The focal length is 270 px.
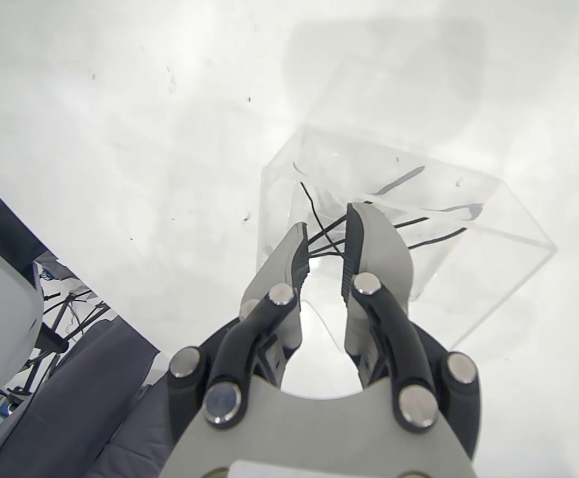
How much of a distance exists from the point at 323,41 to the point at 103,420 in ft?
2.800

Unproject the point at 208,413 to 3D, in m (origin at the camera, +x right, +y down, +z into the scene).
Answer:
(-0.017, 0.037, 0.058)

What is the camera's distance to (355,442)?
0.174 ft

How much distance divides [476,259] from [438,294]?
0.104 feet

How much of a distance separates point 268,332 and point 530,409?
10.79 inches

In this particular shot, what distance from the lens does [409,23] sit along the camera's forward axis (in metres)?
0.077

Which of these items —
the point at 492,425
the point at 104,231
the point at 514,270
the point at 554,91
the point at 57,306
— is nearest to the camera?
the point at 554,91

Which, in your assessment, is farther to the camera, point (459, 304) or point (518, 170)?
point (459, 304)

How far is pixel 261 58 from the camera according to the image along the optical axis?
0.096 m

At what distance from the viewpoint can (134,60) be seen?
109 millimetres

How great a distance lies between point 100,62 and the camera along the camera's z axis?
113 mm

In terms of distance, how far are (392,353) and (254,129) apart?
9.9 centimetres

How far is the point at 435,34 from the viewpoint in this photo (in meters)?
0.077

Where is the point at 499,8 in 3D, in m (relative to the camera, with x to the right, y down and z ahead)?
(0.064, -0.071, 0.067)

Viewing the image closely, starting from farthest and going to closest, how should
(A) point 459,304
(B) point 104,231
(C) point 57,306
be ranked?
(C) point 57,306
(B) point 104,231
(A) point 459,304

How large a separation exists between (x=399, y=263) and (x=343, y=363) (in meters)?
0.163

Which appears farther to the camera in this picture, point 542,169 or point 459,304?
point 459,304

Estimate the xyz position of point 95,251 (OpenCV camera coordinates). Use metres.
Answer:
(-0.149, 0.009, 0.213)

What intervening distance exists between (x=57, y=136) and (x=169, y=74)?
0.293ft

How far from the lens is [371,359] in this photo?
0.075 m

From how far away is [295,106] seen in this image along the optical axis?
0.339 feet

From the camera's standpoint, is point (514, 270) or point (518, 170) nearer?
point (518, 170)

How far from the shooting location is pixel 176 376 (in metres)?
0.071
